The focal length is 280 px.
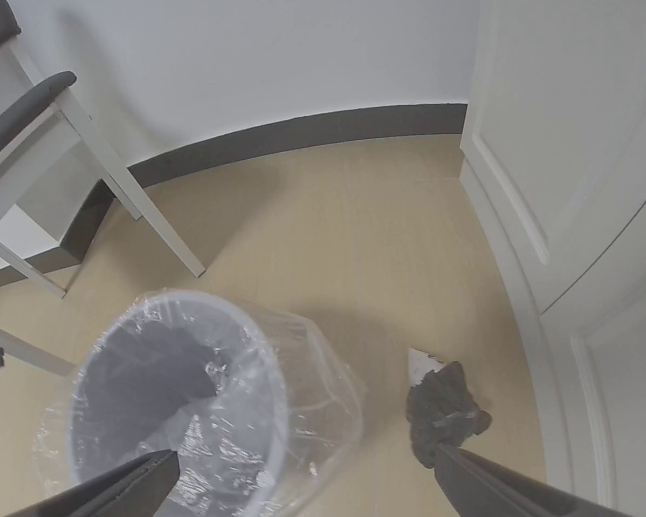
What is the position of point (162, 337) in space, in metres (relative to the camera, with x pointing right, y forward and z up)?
(-0.161, 0.244, -0.074)

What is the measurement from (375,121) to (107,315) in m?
0.838

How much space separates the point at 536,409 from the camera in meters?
0.326

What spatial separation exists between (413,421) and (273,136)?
757 mm

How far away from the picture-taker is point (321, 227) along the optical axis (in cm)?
59.6

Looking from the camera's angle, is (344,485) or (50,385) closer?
(344,485)

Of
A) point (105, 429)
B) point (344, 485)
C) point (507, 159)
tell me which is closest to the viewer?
point (105, 429)

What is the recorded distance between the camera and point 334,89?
0.672 m

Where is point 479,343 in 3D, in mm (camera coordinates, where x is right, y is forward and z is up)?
(256, 406, -127)

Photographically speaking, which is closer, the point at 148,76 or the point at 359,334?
the point at 359,334

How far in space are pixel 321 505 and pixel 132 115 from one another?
3.239 feet

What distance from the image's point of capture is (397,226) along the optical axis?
0.570m

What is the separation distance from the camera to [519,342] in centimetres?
39.5

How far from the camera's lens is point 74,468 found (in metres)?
0.143

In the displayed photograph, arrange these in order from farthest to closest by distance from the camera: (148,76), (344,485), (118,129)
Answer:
(118,129), (148,76), (344,485)

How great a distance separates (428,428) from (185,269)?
562mm

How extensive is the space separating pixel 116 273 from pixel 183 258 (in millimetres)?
288

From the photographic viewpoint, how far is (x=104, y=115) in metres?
0.631

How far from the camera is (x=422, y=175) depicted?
0.660 metres

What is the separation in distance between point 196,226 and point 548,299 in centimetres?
71.9

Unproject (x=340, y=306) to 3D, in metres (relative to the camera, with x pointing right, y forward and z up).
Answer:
(0.031, 0.477, -0.082)

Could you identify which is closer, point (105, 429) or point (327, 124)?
point (105, 429)

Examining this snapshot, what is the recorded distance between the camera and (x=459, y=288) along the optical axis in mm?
468
